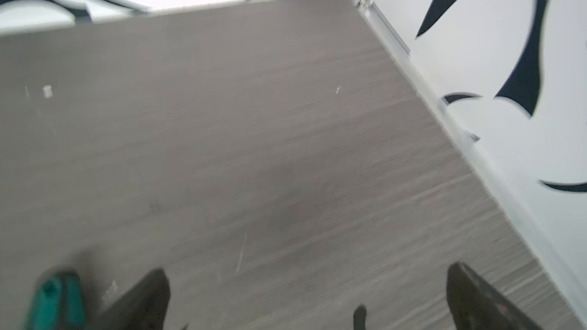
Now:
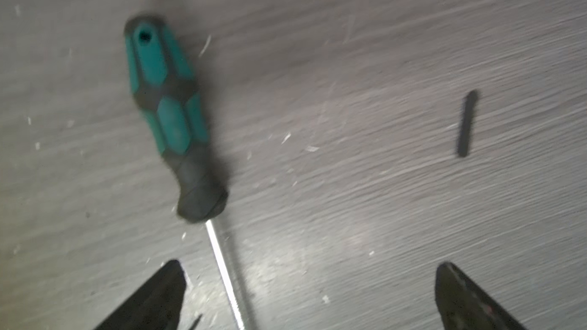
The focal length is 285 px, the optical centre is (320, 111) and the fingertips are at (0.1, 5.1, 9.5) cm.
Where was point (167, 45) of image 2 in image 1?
[67, 294]
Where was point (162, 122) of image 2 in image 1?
out of view
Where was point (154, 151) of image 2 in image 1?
out of view
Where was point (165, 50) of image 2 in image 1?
[62, 300]
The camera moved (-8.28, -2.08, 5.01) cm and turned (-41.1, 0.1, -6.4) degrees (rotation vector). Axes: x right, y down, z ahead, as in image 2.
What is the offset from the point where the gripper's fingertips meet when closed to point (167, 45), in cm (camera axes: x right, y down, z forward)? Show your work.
Same point in image 1: (67, 294)
Lens distortion: small, but non-square pixels can throw off triangulation
Depth ≈ 15.1 cm
Right of the camera ≈ -8.1 cm
Down from the camera ≈ -3.3 cm
Offset = (right, down, depth) − fingertips = (-8.1, -3.3, 15.1) − (0.1, 5.1, 9.5) = (-8.2, -8.4, 5.6) cm
Between the fingers? no
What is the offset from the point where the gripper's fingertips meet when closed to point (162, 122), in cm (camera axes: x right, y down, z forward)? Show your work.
Same point in image 1: out of view, so can't triangulate
Depth ≈ 14.9 cm
Right of the camera = (x − centre x) × depth / focal length = (162 − 320) × 14.9 / 285 = -8.3 cm
Down from the camera = (y − centre y) × depth / focal length = (122 − 111) × 14.9 / 285 = 0.6 cm
Offset = (right, down, depth) − fingertips = (-8.3, 0.6, 14.9) − (0.1, 5.1, 9.5) = (-8.4, -4.5, 5.4) cm
Between the fingers? no
